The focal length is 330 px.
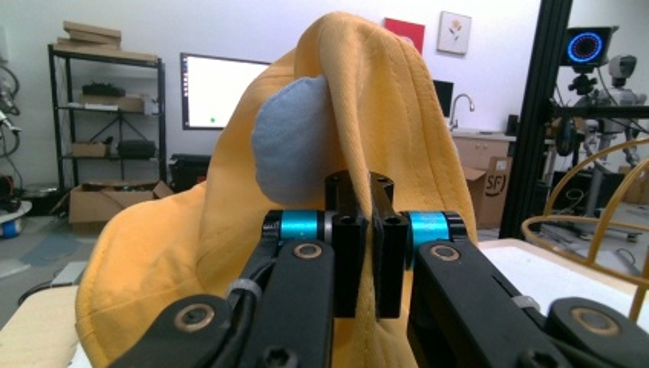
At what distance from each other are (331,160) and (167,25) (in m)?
3.214

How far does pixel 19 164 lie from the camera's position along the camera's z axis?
103.04 inches

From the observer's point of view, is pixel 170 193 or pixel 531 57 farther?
pixel 170 193

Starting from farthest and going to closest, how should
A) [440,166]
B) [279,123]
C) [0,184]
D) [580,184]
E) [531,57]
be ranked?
[580,184] → [0,184] → [531,57] → [440,166] → [279,123]

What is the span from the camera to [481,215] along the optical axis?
9.935ft

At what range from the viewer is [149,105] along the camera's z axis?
2.709 meters

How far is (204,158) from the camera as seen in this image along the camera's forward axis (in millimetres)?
2755

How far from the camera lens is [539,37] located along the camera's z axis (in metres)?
1.342

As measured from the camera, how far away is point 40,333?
0.388 m

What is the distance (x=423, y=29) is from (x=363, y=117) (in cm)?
391.9

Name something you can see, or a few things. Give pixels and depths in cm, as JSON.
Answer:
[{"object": "cap", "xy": [368, 98], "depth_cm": 13.4}]

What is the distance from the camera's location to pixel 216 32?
2880 millimetres

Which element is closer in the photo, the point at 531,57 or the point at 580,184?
the point at 531,57

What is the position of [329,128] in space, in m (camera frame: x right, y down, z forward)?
(0.002, -0.020, 0.117)

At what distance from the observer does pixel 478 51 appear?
12.393ft

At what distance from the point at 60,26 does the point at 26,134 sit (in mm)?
874

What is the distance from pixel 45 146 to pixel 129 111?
722 mm

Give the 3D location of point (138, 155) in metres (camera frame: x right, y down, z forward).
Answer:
(-1.553, -0.236, 2.757)
